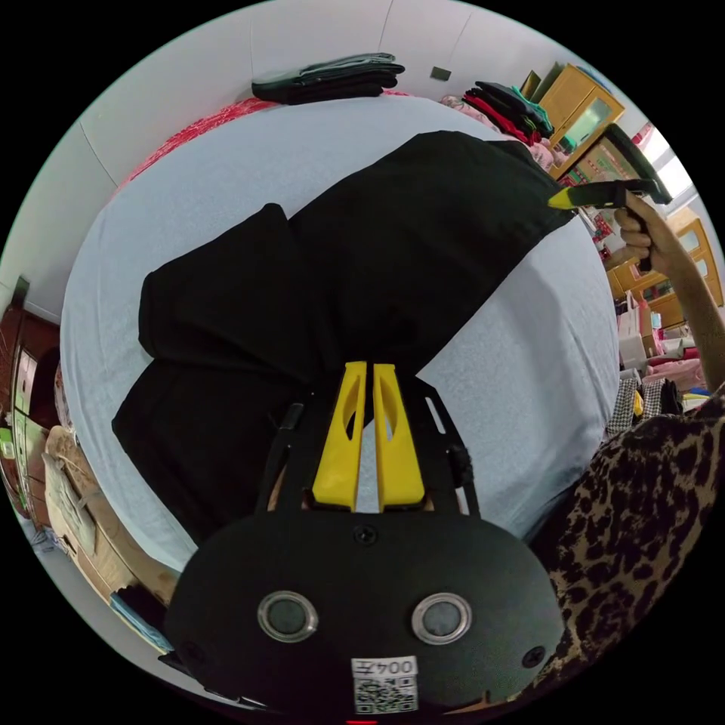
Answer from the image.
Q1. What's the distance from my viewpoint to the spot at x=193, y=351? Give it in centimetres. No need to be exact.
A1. About 18 centimetres

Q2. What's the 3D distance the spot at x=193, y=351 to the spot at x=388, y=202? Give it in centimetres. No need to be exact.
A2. About 30 centimetres

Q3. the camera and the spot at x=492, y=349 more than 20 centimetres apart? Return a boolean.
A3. True

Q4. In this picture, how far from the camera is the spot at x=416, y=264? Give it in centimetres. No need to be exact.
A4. About 23 centimetres

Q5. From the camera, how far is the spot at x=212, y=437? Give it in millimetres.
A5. About 178 millimetres

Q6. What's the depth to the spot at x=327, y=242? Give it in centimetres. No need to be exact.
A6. About 22 centimetres

